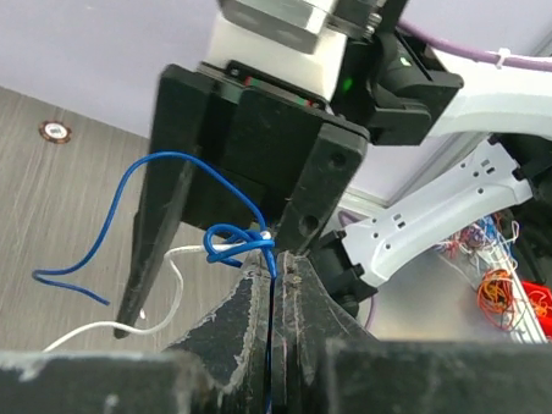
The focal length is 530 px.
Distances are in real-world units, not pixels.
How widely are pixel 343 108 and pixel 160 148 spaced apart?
145mm

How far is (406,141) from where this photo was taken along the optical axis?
13.82 inches

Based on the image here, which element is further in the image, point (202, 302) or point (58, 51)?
point (58, 51)

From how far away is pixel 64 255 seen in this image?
583 millimetres

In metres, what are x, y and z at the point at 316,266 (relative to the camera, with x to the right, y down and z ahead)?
(0.046, 0.066, 0.588)

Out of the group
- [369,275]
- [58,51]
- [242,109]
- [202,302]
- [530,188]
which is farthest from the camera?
[58,51]

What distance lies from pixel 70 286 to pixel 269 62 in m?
0.41

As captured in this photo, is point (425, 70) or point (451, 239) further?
point (451, 239)

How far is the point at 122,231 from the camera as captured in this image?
2.112 feet

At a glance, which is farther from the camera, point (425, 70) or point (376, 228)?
point (376, 228)

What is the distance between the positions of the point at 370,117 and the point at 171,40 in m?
0.47

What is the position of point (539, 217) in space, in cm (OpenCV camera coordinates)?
(153.7, 6.4, 303.1)

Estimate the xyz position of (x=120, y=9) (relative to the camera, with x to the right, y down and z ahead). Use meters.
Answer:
(-0.201, -0.256, 0.678)

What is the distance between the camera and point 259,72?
240 mm

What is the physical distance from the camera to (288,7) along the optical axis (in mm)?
196

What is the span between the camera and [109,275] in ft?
1.96

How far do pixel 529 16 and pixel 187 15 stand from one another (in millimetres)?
477

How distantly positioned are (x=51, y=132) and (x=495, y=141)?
54.0 centimetres

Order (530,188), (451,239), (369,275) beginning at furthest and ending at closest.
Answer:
(451,239) > (369,275) > (530,188)

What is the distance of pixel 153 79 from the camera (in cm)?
75.2

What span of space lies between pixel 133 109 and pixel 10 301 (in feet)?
1.10

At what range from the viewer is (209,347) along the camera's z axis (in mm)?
79

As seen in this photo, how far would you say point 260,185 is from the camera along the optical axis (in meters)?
0.26
